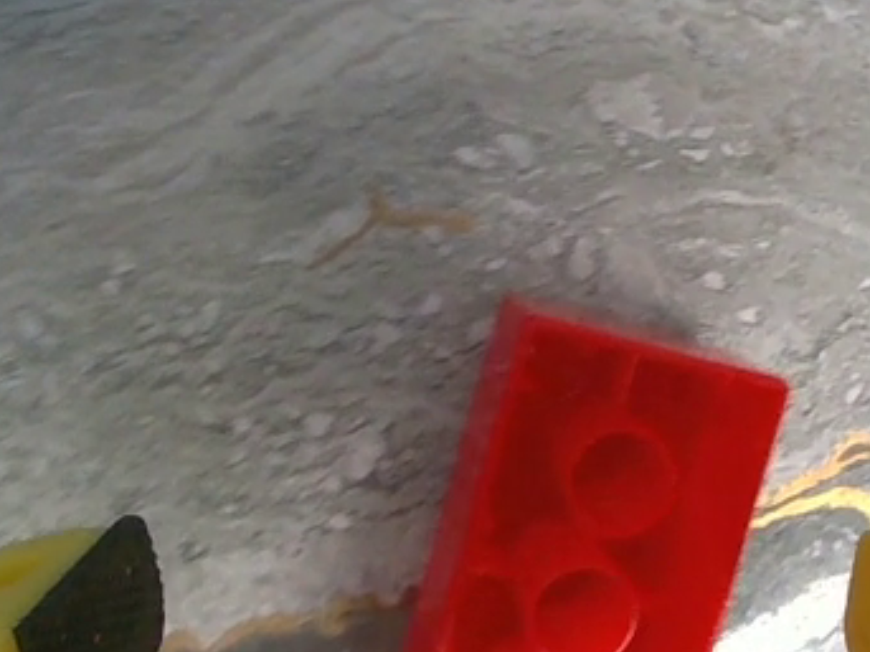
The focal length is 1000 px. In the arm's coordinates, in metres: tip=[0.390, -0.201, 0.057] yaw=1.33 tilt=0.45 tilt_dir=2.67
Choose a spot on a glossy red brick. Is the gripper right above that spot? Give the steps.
Glossy red brick: pixel (584, 605)
Going straight down, the gripper lands at: (473, 510)
Gap right in the image ≈ 0.013 m
Gap up in the image ≈ -0.010 m
Image right, in the arm's axes = (cos(yaw), sin(yaw)) = (cos(1.33), sin(1.33)) = (0.238, 0.971)
Image up, in the arm's axes = (-sin(yaw), cos(yaw)) = (-0.971, 0.238)
Move = gap right × image right + gap up × image up = 0.013 × (0.238, 0.971) + (-0.010) × (-0.971, 0.238) = (0.013, 0.010) m
Goal = tip + move = (0.390, -0.201) + (0.013, 0.010) = (0.403, -0.191) m
Distance to move = √(0.013² + 0.010²) = 0.016 m
Lined up (within 0.02 m)? 0.016 < 0.02, so yes
